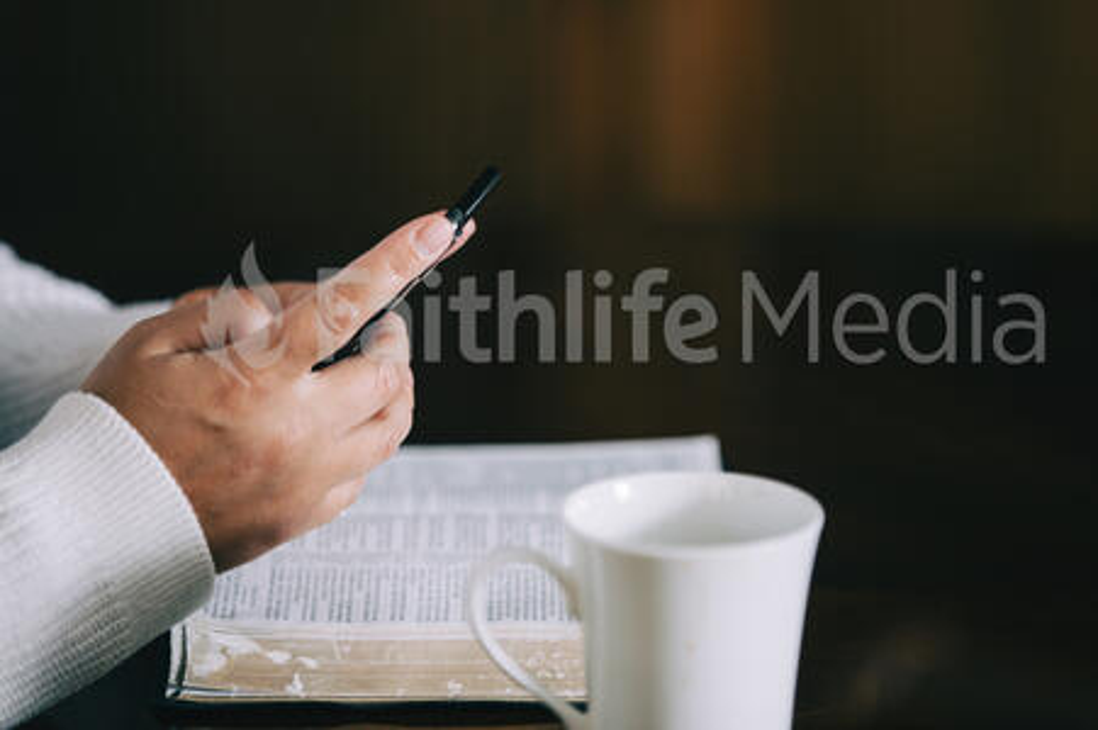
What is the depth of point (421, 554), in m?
1.151
